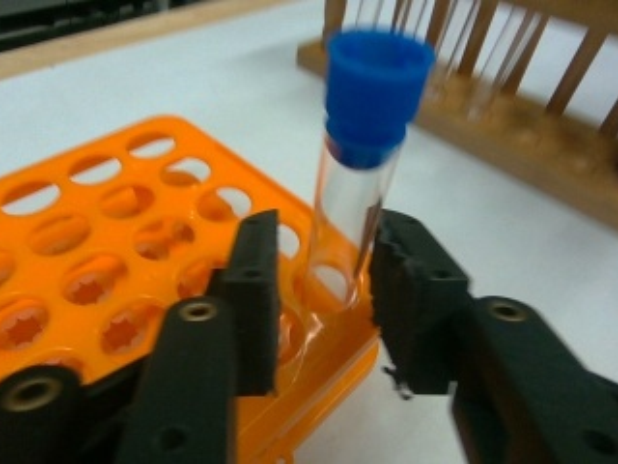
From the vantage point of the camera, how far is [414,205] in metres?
0.215

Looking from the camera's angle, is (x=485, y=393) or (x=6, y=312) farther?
(x=6, y=312)

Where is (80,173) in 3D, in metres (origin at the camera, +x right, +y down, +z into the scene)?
(-0.086, -0.022, 0.153)

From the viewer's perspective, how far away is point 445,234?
7.96 inches

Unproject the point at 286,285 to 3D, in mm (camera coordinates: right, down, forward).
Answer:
(-5, 13, 101)

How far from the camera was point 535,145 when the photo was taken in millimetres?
234

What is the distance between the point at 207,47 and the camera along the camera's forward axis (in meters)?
0.328

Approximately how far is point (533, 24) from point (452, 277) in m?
0.201

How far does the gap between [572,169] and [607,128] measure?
0.148 ft

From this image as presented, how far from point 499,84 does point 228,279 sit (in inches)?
8.93

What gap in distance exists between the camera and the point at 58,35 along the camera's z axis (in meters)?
1.715

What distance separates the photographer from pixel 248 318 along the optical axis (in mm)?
74

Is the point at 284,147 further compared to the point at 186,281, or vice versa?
the point at 284,147

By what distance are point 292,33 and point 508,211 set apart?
0.239 m

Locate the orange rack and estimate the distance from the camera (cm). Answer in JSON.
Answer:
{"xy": [55, 281], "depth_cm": 11.1}

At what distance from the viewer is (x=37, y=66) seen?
13.15 inches

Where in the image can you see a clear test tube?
(352, 205)

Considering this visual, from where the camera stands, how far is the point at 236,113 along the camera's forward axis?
26.4 cm

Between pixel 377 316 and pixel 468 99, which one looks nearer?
pixel 377 316

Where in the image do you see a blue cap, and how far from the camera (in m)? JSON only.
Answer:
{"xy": [379, 91], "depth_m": 0.061}
